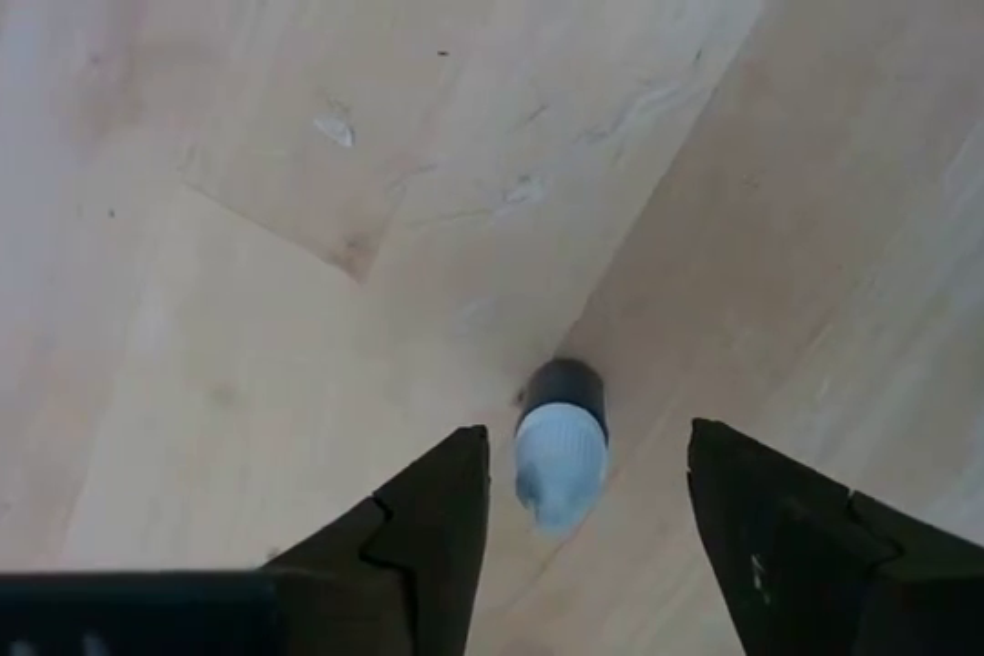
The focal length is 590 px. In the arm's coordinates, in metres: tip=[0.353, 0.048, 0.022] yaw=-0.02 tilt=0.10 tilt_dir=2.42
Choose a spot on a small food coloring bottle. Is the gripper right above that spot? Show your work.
Small food coloring bottle: pixel (560, 447)
Where the gripper would land: (584, 436)
Gap right in the image: about -0.004 m
Gap up in the image: about 0.002 m
Image right, in the arm's axes = (cos(yaw), sin(yaw)) = (cos(-0.02), sin(-0.02)) = (1.000, -0.020)
Image up, in the arm's axes = (-sin(yaw), cos(yaw)) = (0.020, 1.000)
Move = gap right * image right + gap up * image up = -0.004 * (1.000, -0.020) + 0.002 * (0.020, 1.000) = (-0.004, 0.002) m
Target = tip + move = (0.353, 0.048) + (-0.004, 0.002) = (0.349, 0.050) m
Distance to move = sqrt((-0.004)^2 + 0.002^2) = 0.004 m
Lined up (within 0.02 m)? 0.004 < 0.02, so yes
